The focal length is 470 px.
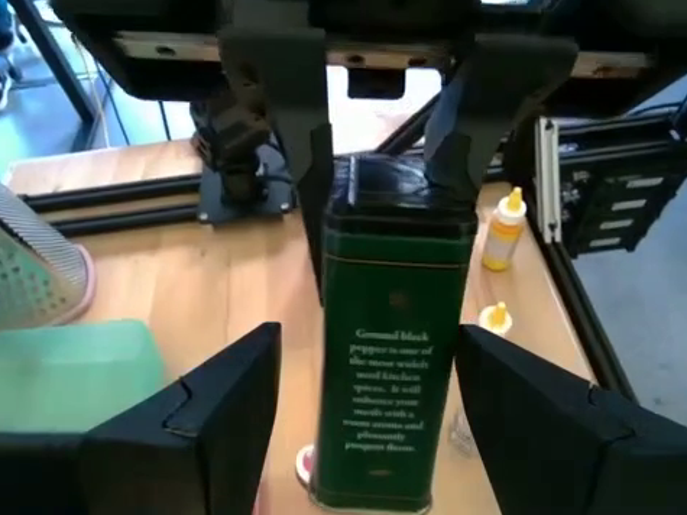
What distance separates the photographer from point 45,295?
51.8cm

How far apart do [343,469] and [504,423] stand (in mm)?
48

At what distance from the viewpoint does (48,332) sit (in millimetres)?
469

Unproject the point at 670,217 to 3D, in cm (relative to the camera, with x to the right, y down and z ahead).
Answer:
(109.0, -13.3, 159.8)

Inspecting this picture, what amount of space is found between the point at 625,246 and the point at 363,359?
0.791 meters

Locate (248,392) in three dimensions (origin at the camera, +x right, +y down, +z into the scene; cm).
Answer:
(-1.6, 2.2, 7.6)

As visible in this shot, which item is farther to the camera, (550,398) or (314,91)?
(314,91)

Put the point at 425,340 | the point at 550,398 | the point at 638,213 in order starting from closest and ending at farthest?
the point at 550,398 → the point at 425,340 → the point at 638,213

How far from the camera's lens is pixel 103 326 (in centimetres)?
47.1

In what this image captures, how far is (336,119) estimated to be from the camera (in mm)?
728

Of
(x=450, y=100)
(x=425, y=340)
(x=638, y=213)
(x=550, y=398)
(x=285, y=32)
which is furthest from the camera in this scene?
(x=638, y=213)

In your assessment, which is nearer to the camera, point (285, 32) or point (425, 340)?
point (425, 340)

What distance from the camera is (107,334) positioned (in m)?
0.484

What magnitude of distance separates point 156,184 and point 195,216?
0.086m

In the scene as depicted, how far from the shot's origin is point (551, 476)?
7.0cm

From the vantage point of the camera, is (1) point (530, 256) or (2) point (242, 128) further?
(1) point (530, 256)

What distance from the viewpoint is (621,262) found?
1.507 m

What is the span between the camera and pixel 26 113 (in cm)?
230.8

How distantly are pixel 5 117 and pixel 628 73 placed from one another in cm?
288.2

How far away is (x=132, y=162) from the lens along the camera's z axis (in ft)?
2.296

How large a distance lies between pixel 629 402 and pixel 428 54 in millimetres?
118

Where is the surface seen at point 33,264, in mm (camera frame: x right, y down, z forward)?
(-339, 7, 494)

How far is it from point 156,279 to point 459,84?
522mm
